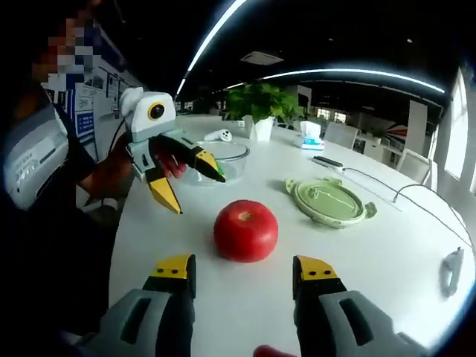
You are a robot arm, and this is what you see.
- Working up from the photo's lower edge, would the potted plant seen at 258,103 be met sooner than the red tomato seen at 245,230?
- no
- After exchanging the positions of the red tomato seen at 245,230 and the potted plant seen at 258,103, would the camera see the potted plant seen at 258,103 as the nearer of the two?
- yes
